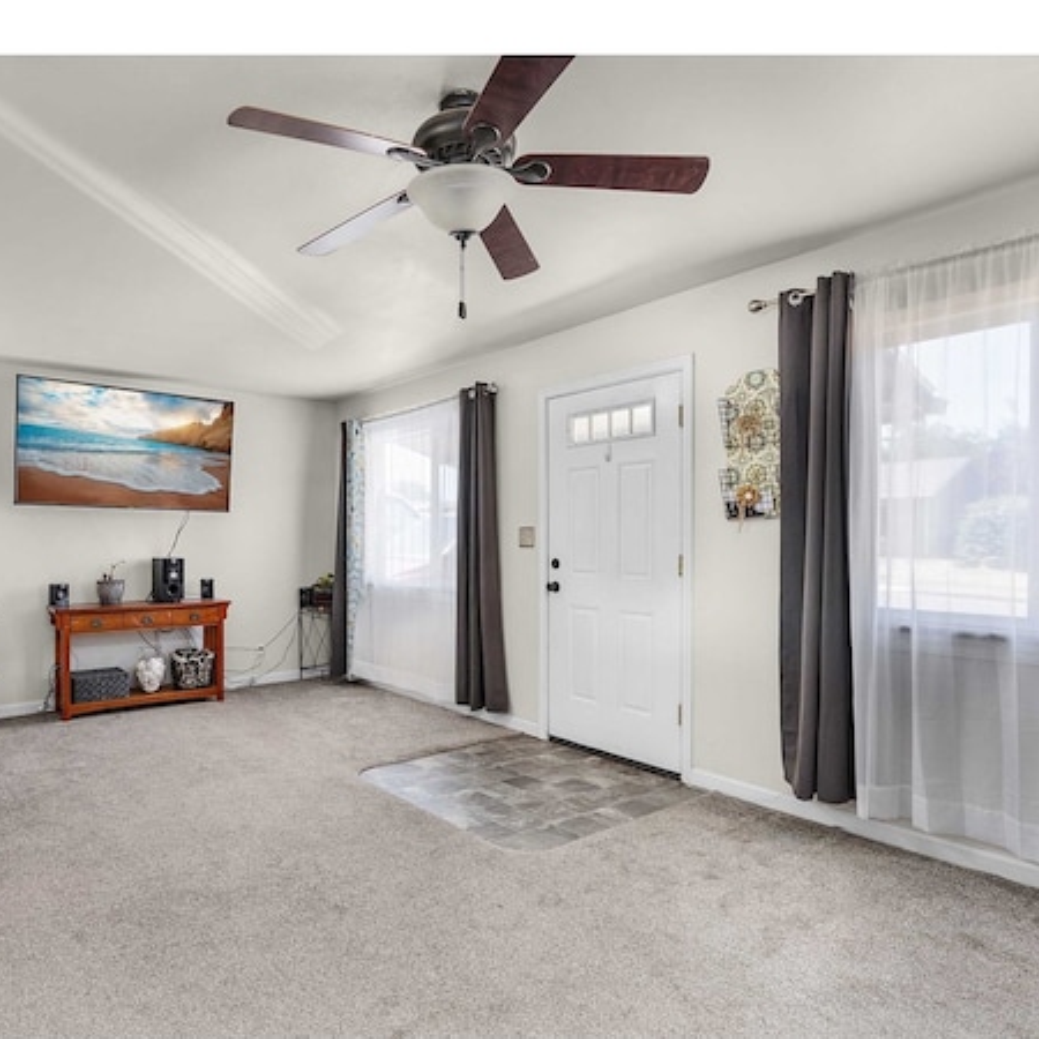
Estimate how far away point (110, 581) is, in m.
5.242
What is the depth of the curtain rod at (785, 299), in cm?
313.9
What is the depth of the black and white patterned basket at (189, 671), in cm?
546.1
